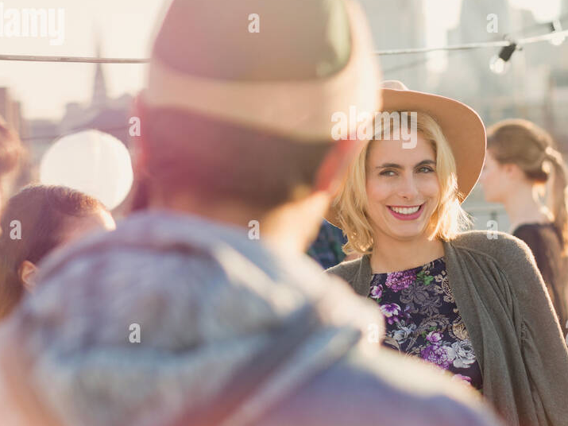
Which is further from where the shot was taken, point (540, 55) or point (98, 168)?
point (540, 55)

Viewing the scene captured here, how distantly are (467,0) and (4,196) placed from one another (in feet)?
69.4

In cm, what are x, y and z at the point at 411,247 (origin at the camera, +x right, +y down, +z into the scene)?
(39, 11, 230)

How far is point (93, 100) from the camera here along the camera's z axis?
5.31 m

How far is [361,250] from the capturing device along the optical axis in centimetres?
242

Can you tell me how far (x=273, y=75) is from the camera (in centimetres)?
90

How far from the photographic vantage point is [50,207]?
2.27 meters

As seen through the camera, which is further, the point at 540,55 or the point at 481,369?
the point at 540,55

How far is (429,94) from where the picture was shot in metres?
2.22

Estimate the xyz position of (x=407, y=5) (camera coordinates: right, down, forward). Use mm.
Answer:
(1161, -1959, 6961)

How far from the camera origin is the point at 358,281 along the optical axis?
2306 millimetres

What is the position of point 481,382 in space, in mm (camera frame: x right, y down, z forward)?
(544, 469, 2076)

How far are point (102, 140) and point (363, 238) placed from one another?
147cm

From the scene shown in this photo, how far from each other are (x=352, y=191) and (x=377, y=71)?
1.38m

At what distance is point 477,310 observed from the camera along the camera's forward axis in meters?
2.13

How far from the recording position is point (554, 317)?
7.08 ft

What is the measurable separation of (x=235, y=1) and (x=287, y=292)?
353 mm

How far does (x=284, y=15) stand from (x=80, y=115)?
4.54m

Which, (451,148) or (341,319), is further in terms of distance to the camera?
(451,148)

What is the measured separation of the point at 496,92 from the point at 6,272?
22.9m

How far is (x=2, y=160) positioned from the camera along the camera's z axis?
6.62 ft

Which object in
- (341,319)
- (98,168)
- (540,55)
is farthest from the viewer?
(540,55)

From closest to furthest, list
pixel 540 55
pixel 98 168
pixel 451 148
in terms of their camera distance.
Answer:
pixel 451 148, pixel 98 168, pixel 540 55
